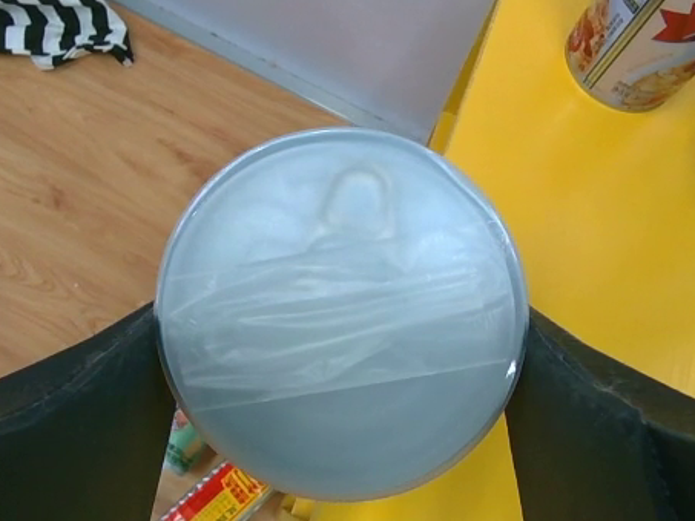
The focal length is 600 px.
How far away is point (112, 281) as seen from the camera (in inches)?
23.41

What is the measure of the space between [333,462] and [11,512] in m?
0.060

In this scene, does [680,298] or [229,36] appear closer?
[680,298]

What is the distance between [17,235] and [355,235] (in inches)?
22.92

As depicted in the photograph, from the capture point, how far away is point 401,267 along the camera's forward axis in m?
0.117

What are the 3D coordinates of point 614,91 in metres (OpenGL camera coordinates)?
(0.136, 0.087, -0.295)

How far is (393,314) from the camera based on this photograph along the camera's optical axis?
0.118m

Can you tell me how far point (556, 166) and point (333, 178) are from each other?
20.3cm

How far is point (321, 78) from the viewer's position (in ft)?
2.312

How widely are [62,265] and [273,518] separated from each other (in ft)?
1.031

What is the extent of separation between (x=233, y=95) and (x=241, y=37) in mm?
82

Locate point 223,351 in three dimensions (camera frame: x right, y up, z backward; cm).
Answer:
(-2.5, -1.8, -12.2)

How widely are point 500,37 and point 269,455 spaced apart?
26.9 centimetres

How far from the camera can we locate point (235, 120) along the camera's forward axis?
676mm

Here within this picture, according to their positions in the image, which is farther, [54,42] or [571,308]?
[54,42]

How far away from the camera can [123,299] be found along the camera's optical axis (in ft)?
1.933

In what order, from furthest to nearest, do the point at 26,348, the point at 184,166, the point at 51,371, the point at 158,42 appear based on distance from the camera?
the point at 158,42 → the point at 184,166 → the point at 26,348 → the point at 51,371

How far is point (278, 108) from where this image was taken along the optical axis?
2.261 feet

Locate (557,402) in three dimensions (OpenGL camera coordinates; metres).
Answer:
(0.035, -0.023, -0.099)

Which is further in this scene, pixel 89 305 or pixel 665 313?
pixel 89 305

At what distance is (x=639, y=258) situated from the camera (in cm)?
27.7

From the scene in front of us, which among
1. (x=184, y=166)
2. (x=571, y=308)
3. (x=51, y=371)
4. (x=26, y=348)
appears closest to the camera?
(x=51, y=371)

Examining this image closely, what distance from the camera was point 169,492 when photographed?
0.535m
